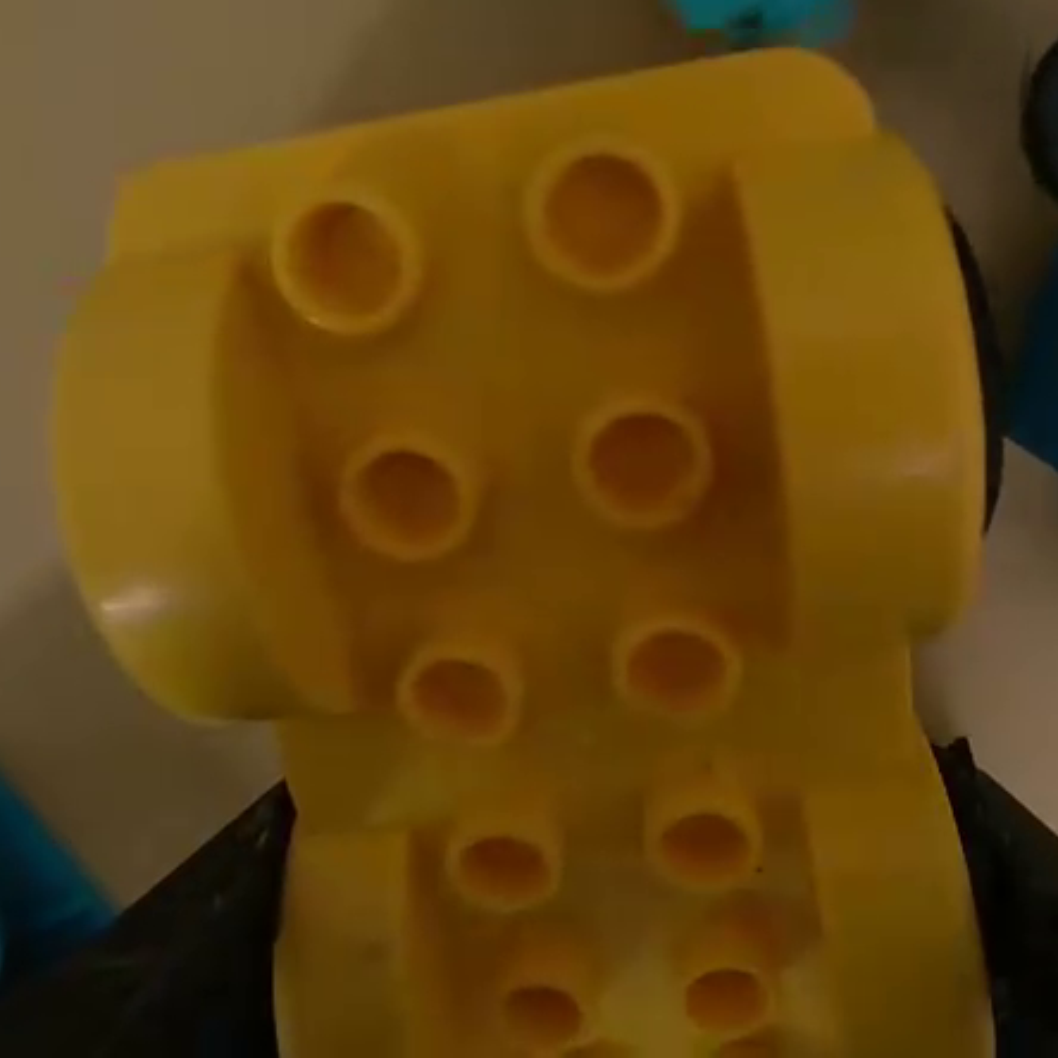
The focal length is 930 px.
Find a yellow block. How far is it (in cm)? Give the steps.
Location: (527, 489)
Opposite edges: (72, 568), (980, 554)
Apparent size = √((980 - 72)² + (568 - 554)²) = 908 px
Real size ≈ 5.5 cm
Distance = focal length × real size / apparent size = 930 × 5.5 / 908 = 5.6 cm
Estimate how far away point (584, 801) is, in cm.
7.0
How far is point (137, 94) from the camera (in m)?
0.084
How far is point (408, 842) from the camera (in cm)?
7.1
